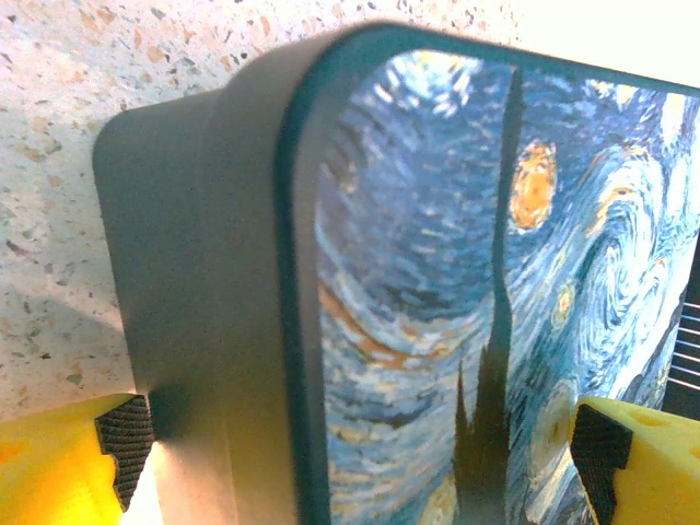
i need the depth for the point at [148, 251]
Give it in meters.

0.076 meters

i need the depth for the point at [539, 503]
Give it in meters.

0.098 meters

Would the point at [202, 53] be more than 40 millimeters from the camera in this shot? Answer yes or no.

yes

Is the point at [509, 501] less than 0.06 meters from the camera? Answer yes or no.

no

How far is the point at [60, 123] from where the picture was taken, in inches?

3.2 inches

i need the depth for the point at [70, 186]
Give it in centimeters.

8.5 centimeters

